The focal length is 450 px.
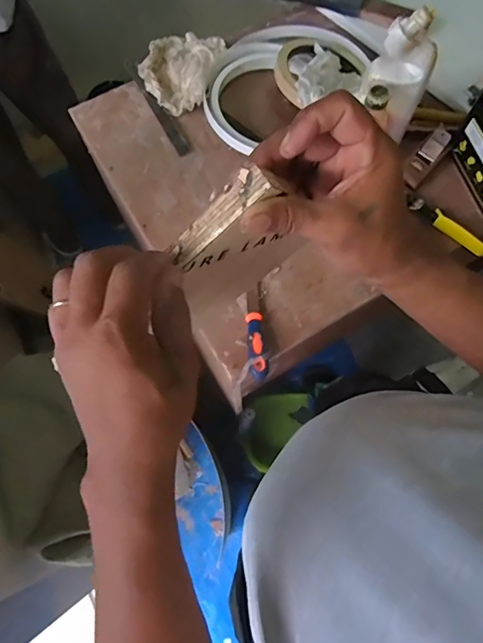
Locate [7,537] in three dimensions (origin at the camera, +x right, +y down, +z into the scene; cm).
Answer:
(-42.5, 39.2, 81.3)

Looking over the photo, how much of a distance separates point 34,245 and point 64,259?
4.48 inches

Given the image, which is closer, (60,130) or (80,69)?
(60,130)

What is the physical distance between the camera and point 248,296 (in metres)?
0.725

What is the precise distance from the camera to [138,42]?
1925 millimetres

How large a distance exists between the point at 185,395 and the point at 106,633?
0.150 m

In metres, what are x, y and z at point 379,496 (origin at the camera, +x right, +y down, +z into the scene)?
(0.084, 0.107, 0.274)

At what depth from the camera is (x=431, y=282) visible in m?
0.313

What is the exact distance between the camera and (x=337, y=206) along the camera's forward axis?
278 mm

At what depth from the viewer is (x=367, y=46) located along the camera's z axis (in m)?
0.902

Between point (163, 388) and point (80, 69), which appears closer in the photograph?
point (163, 388)

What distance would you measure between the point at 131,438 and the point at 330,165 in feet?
0.701

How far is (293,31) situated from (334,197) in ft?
2.453

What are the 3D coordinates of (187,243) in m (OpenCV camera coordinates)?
(-0.036, -0.051, 0.294)

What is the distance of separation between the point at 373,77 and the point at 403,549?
63.4 centimetres

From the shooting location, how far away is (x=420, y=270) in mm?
309

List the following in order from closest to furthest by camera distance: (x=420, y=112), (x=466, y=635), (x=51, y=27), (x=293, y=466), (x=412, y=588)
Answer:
(x=466, y=635)
(x=412, y=588)
(x=293, y=466)
(x=420, y=112)
(x=51, y=27)

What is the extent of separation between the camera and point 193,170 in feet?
2.623

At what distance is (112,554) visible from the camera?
263 mm

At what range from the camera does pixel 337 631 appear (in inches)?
9.61

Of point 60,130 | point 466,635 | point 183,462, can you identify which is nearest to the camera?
point 466,635

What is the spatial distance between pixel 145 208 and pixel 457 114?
1.921 ft

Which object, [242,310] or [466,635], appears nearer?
[466,635]
